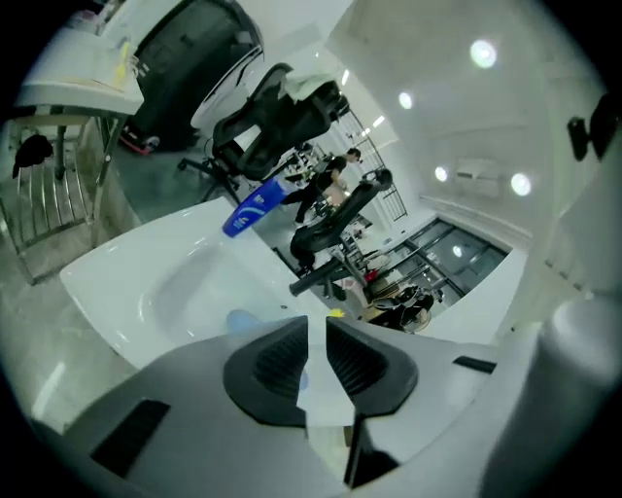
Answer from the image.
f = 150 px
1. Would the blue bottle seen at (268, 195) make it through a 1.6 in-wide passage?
no
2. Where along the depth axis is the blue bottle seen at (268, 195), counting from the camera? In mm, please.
The camera is 293 mm from the blue bottle seen at (268, 195).
